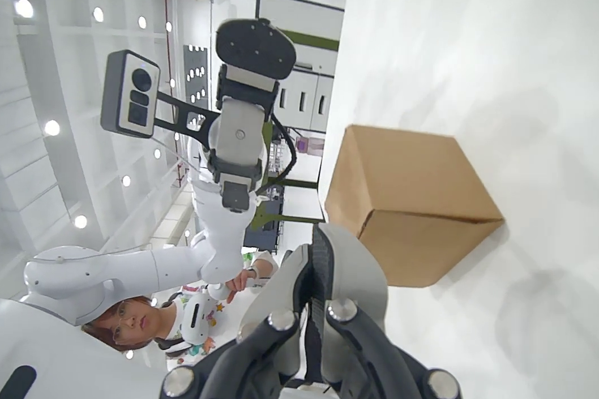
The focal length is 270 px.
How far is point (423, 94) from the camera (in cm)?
23.6
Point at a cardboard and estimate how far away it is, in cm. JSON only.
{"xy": [411, 197], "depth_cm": 14.7}
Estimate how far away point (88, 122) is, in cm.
415.3
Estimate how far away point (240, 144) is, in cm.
23.7
